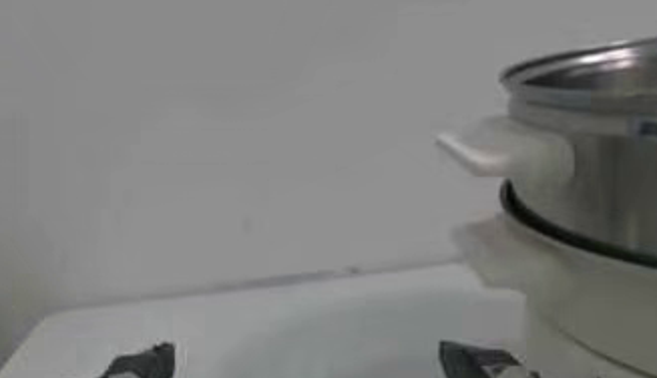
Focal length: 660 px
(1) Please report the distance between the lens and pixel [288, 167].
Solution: About 68.0 centimeters from the camera.
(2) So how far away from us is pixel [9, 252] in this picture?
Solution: Estimated at 68.3 centimeters.
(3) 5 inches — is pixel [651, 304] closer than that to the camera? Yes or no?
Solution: no
